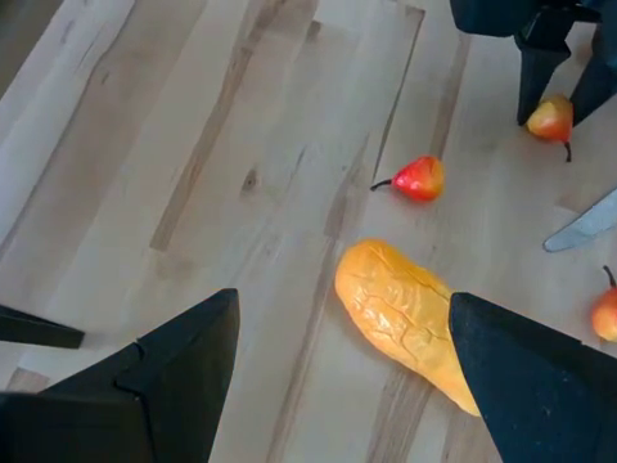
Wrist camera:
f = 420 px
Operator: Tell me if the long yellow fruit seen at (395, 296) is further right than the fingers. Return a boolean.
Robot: true
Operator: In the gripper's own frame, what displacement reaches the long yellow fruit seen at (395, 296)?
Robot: 3.7 centimetres right, then 5.3 centimetres down, then 10.5 centimetres forward
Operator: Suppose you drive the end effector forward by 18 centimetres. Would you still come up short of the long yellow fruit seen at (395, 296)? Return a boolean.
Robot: false
